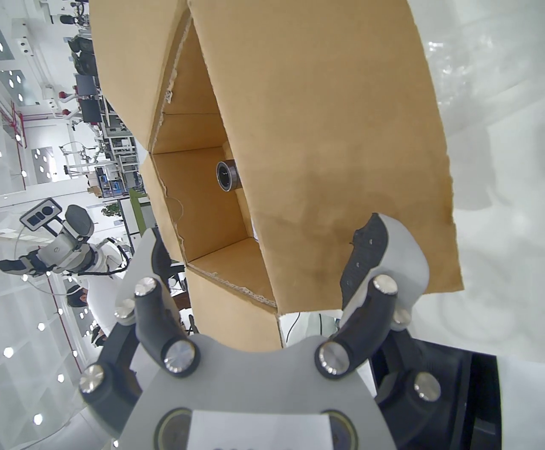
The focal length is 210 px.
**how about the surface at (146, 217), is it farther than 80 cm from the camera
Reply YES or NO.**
YES

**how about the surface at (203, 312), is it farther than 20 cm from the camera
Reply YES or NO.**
YES

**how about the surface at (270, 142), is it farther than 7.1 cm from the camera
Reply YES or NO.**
YES

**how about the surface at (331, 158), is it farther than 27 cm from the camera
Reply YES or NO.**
NO

